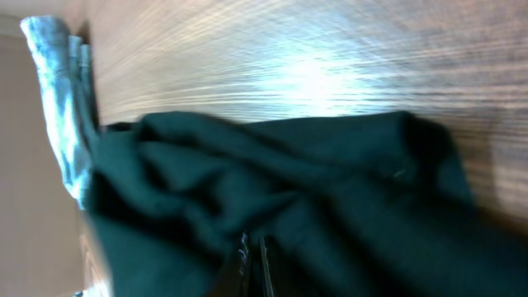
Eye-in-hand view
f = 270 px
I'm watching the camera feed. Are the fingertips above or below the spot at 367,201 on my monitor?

below

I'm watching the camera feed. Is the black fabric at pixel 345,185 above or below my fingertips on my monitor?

above

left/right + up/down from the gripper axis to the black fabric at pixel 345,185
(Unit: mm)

right: 29, then up: 21

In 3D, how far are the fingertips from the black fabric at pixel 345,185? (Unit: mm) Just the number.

37

